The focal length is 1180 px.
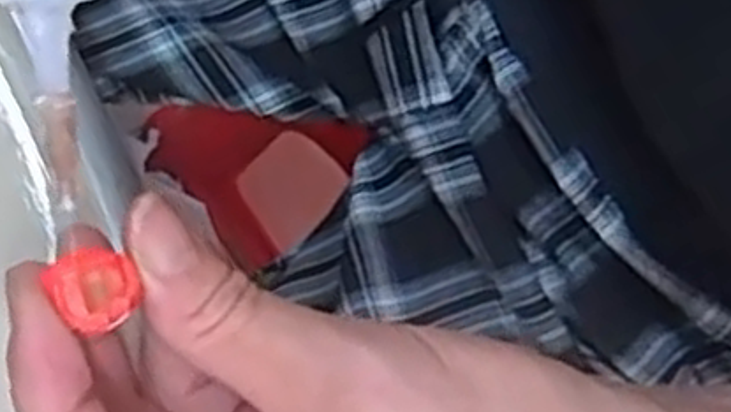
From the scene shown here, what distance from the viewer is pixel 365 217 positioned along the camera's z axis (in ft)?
1.534

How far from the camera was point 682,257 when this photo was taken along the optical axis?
1.280 feet

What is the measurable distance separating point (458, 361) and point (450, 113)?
0.215 m

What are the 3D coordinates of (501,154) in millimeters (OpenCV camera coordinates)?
(47, -18, 430)

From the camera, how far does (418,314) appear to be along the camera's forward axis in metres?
0.451

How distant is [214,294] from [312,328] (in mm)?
19

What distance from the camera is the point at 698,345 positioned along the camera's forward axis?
408 mm

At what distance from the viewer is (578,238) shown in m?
0.423

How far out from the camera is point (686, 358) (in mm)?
408

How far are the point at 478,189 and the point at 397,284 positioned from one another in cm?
5.6

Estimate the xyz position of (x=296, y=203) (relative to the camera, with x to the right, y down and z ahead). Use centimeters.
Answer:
(-4.3, -0.2, 73.4)

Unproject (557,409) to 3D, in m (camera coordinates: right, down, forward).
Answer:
(0.034, 0.037, 0.219)

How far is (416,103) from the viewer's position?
423mm

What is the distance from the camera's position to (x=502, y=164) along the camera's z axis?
0.429 meters

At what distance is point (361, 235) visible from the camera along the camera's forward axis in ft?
1.518
